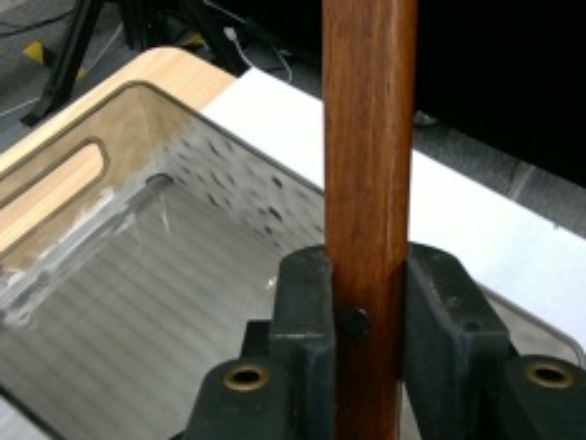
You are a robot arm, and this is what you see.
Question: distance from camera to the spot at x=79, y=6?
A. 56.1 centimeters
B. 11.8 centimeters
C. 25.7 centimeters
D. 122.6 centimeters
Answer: D.

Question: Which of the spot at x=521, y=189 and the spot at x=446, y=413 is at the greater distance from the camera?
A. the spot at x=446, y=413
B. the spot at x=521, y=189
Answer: B.

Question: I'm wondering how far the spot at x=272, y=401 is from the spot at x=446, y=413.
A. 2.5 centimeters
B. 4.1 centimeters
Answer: A.

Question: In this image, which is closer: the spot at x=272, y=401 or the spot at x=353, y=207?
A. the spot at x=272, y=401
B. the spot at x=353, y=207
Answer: A.

